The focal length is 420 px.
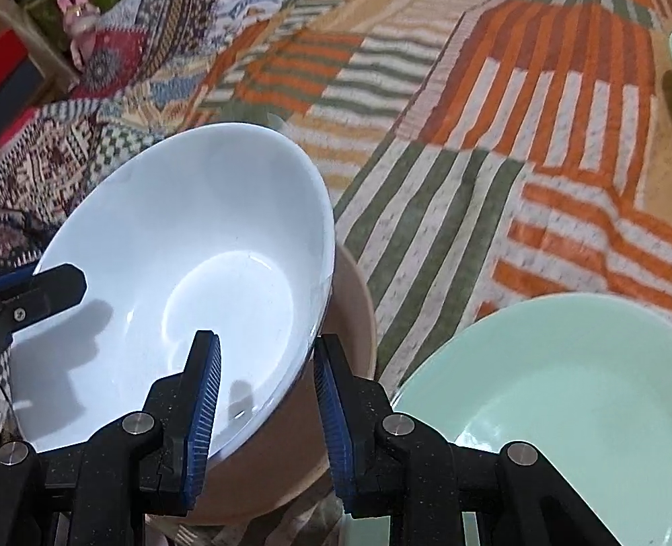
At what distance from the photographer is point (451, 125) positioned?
270 millimetres

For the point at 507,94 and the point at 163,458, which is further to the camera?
the point at 507,94

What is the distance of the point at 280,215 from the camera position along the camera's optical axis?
0.153 metres

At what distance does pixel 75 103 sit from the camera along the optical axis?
24.24 inches

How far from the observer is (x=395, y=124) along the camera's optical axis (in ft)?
0.922

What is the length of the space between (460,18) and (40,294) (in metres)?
0.390

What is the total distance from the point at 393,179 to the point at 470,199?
5.3 cm

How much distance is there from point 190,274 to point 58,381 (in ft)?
0.250

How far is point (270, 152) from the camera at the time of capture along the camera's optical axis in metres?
0.147

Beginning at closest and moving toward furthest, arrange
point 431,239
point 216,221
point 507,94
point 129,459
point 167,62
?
point 129,459
point 216,221
point 431,239
point 507,94
point 167,62

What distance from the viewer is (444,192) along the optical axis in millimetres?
237

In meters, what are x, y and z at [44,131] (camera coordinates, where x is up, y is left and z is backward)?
(0.253, 0.516, -0.580)

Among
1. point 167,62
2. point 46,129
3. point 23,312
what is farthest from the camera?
point 167,62

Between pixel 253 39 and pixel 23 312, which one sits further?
pixel 253 39

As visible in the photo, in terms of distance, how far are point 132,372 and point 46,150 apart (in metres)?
0.628

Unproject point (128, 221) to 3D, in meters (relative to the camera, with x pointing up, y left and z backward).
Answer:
(0.022, 0.091, -0.167)

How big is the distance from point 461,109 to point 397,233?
0.386 feet

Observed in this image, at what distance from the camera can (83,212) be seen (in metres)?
0.159

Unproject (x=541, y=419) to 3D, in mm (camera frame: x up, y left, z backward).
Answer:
(-65, -93, -160)

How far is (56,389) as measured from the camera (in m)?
0.140

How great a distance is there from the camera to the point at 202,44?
0.686 meters

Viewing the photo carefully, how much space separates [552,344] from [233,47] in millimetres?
580

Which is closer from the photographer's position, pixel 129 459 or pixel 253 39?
pixel 129 459
